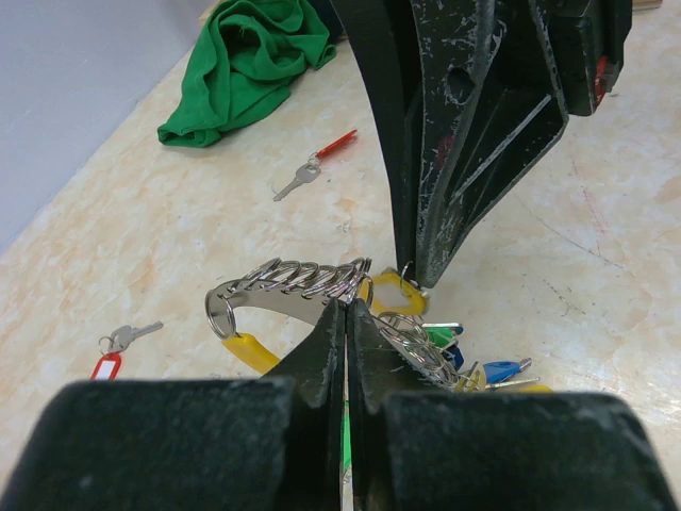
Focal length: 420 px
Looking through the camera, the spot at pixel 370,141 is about 15.9 in away.
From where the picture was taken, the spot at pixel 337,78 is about 19.1 in away.
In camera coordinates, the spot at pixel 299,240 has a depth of 14.1 in.
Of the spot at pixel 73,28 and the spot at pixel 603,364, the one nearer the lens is the spot at pixel 603,364.
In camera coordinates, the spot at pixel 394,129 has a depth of 5.2 in.
